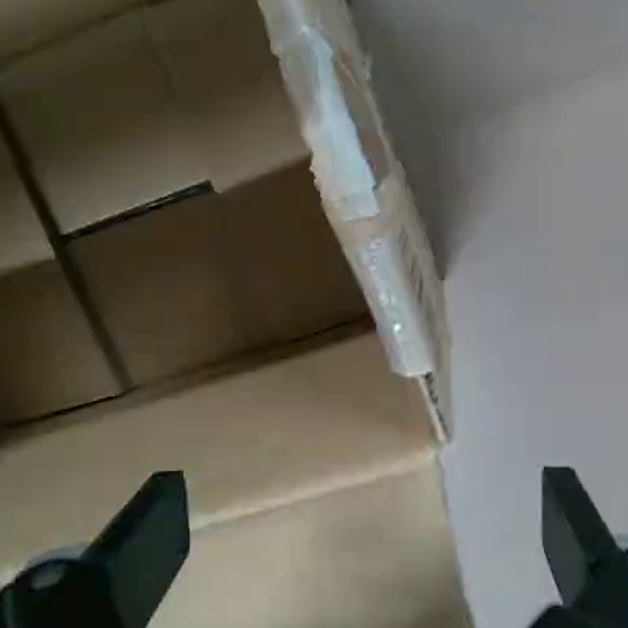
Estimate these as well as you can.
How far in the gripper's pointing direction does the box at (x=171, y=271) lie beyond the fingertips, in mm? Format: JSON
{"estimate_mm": 242}
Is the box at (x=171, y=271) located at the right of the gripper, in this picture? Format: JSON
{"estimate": false}
